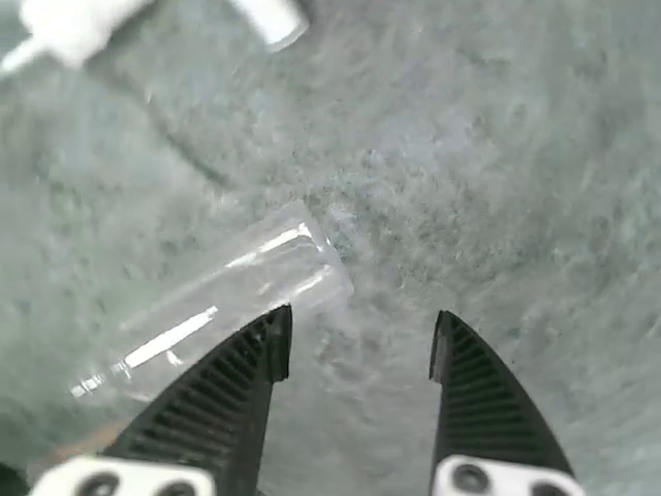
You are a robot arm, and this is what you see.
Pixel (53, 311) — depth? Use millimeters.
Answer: 194 millimetres
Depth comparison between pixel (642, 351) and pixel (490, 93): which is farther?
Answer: pixel (642, 351)
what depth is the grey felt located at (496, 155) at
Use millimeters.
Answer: 198 millimetres
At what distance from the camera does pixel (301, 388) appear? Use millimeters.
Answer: 210 millimetres
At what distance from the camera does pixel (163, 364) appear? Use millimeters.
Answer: 202 millimetres
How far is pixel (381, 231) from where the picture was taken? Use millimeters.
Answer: 200 millimetres
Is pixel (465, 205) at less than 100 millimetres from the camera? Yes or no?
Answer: no
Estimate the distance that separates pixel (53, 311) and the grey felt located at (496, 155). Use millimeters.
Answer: 197 millimetres
